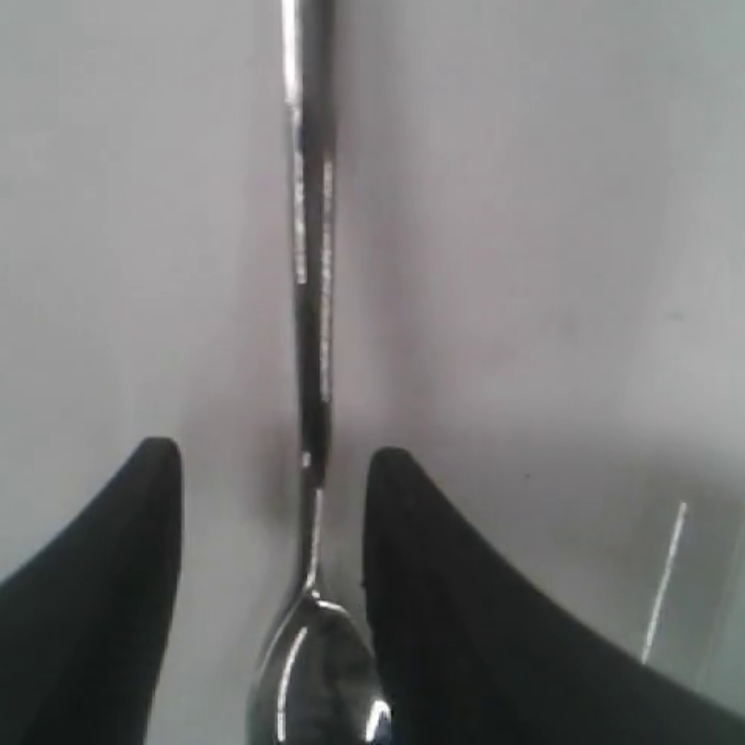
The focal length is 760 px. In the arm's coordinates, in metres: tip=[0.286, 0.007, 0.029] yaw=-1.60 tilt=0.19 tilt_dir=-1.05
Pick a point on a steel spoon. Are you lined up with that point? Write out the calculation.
Steel spoon: pixel (315, 691)
Going straight down, the gripper lands at: (257, 460)
Gap right in the image: about 0.012 m
Gap up in the image: about -0.049 m
Image right, in the arm's axes = (cos(yaw), sin(yaw)) = (cos(-1.60), sin(-1.60)) = (-0.029, -1.000)
Image up, in the arm's axes = (-sin(yaw), cos(yaw)) = (1.000, -0.029)
Move = gap right * image right + gap up * image up = 0.012 * (-0.029, -1.000) + (-0.049) * (1.000, -0.029) = (-0.049, -0.011) m
New position = tip + move = (0.286, 0.007) + (-0.049, -0.011) = (0.237, -0.004) m
Distance to move = sqrt((-0.049)^2 + (-0.011)^2) = 0.050 m
Lined up (within 0.02 m)? 0.050 >= 0.02, so no
